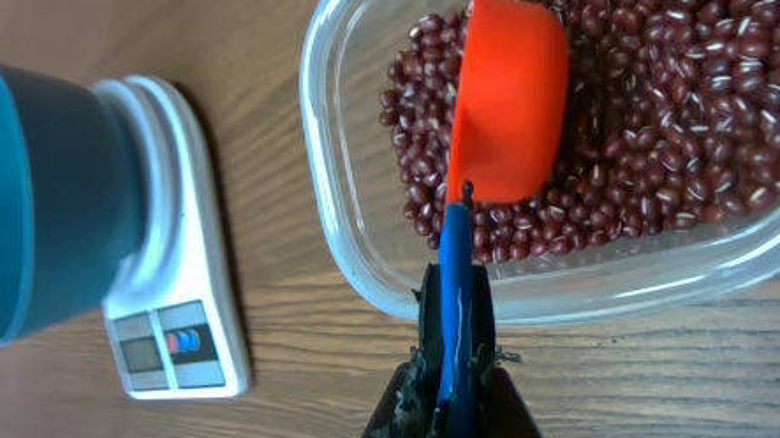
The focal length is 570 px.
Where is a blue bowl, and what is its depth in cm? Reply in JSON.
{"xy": [43, 182], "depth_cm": 28.5}
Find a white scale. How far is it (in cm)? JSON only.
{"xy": [171, 319], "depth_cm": 37.1}
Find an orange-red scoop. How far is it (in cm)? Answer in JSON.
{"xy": [516, 48], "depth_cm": 15.1}
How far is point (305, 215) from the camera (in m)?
0.316
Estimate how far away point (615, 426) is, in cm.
21.1
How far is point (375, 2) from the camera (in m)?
0.183
